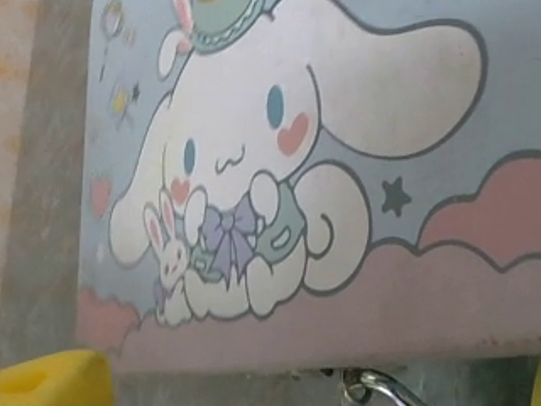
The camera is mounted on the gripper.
> I'd like to know how much farther pixel (46, 139) is than pixel (340, 154) from where the camera is. (Unit: millimetres)
430
> Pixel (2, 90) — depth? (Unit: millimetres)
670
> Tell me which of pixel (269, 26) and pixel (499, 124) sits nearer to the lens.
pixel (499, 124)
> If I'm looking through this camera, how far away is pixel (531, 7)? (Unit: millimetres)
76
